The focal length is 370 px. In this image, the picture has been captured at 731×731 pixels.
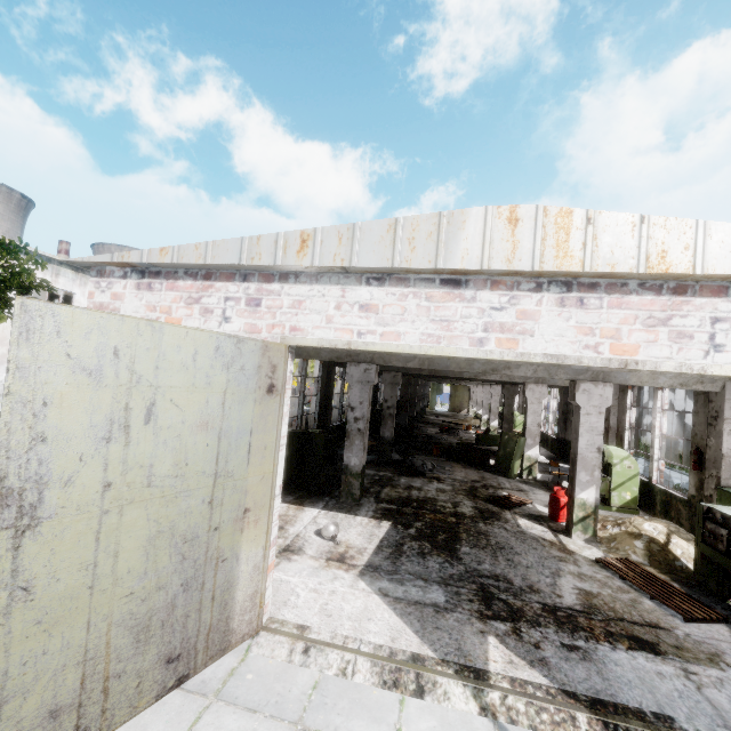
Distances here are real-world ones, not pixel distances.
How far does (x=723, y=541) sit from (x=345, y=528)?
290 inches

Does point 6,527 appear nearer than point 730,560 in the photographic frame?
Yes

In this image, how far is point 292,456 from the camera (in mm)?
11297

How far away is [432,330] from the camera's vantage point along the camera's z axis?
4656 millimetres

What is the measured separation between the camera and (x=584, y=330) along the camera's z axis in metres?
4.28

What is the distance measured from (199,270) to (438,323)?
3600mm

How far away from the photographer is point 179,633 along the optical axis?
3904mm

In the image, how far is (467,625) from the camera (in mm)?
5406

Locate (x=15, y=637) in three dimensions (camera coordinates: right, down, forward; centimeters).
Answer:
(-266, 207, 277)

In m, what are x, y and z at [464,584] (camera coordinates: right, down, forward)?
(1.77, 3.91, 6.53)

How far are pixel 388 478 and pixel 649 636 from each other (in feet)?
27.8

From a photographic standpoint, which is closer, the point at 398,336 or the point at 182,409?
the point at 182,409

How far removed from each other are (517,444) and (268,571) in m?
12.3

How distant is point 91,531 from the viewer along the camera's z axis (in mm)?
3162

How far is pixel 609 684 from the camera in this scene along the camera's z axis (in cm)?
452

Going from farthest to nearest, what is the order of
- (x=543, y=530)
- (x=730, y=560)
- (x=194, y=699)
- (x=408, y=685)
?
(x=543, y=530), (x=730, y=560), (x=408, y=685), (x=194, y=699)

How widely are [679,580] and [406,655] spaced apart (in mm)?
6427

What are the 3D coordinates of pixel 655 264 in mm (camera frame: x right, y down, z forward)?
(3124, -1091, 3943)

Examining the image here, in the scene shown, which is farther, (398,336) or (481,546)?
(481,546)

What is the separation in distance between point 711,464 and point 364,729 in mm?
9861

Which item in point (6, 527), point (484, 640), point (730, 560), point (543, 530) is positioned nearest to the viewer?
point (6, 527)

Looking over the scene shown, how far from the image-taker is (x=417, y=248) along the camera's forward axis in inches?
177

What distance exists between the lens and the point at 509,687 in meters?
4.34
